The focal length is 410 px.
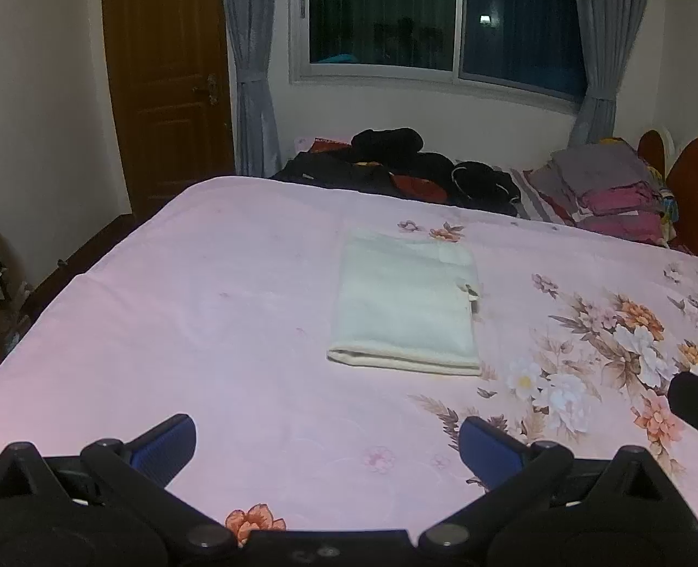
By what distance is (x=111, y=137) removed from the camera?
7.299 ft

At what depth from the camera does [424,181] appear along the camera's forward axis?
151.3 centimetres

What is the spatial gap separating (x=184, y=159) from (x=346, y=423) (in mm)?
2350

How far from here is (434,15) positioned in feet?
5.910

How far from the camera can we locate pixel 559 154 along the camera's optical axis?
1.850 meters

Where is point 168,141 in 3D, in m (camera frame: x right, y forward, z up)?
(-1.105, 2.235, 0.910)

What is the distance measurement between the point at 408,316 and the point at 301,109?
1.917 m

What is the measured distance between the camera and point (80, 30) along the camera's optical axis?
1.713m

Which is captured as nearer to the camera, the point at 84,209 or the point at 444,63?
the point at 444,63

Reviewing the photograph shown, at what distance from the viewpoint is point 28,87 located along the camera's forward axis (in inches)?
58.20

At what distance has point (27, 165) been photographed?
63.90 inches

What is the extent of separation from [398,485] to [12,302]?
1.978 meters

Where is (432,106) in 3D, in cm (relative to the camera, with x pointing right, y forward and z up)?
(46.2, 203.8, 97.5)

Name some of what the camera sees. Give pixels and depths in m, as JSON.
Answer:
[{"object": "wooden door", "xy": [165, 79], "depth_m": 2.012}, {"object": "cream-white garment", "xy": [407, 305], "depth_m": 0.533}, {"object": "pink flowered bed sheet", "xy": [208, 302], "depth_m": 0.527}]

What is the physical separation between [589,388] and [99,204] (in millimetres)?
2788

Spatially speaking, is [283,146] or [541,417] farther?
[283,146]

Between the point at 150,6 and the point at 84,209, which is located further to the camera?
the point at 84,209

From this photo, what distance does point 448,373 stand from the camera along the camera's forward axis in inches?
17.80
